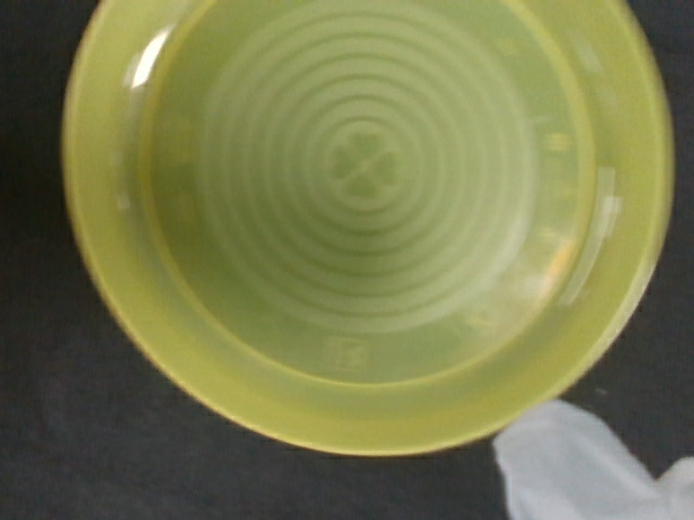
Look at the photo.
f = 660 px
[request] Give me the depth of the plate at pixel (358, 218). [mm] Say it as you would aloud.
[reply] two hundred nineteen millimetres
[request] Report the point-to-point distance between the plate at pixel (358, 218) and the point at (373, 412). [mm] Say it as you would aloud.
[reply] sixty-three millimetres
[request] Range to the point at (315, 349) in mm? Say it as you would aloud.
[reply] two hundred seventeen millimetres
[request] What's the camera's distance to the point at (373, 412) in mm? Say it as you would aloud.
[reply] two hundred eight millimetres
[request] What's the depth to the point at (141, 31) in mm? Say it as you would aloud.
[reply] two hundred fifteen millimetres
